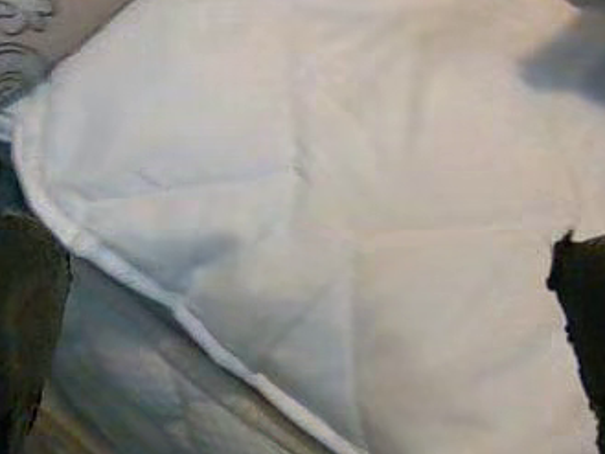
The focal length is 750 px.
measured distance the spot at column 103, row 153 to the spot at column 495, row 401 (cm): 19.0
the spot at column 216, row 399 distance to camera (cm): 34.3
measured depth of the spot at column 495, row 401 (cm): 28.8
depth to the spot at column 491, row 445 (cm): 28.6
the spot at column 103, row 153 distance from viewpoint (cm): 32.3
